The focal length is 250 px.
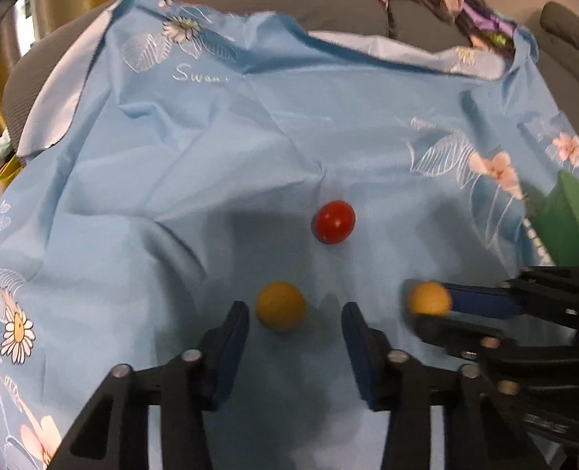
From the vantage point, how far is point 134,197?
0.17m

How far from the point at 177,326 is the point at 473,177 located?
25.7 centimetres

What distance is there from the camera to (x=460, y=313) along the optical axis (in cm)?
12.9

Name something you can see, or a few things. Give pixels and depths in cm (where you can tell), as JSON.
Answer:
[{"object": "glossy red round fruit", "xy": [334, 221], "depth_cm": 15.0}, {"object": "green plastic bowl", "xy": [571, 228]}]

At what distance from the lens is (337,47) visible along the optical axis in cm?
32.6

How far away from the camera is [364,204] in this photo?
17.5 centimetres

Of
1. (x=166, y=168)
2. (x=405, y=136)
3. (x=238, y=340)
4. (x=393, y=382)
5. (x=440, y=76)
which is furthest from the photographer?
(x=440, y=76)

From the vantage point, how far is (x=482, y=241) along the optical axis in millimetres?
172

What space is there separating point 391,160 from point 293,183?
0.275ft

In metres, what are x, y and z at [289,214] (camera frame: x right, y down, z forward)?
(0.000, -0.013, 0.157)

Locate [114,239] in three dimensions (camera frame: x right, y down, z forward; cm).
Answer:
(-10.2, 0.1, 11.9)

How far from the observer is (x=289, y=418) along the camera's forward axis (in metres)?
0.10

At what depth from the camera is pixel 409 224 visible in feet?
0.57

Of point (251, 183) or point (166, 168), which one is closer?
point (251, 183)

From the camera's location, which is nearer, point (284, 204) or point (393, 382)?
point (393, 382)

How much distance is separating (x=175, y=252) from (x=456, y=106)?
0.46 metres

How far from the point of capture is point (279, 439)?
0.312ft

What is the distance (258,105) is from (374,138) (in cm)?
12.7
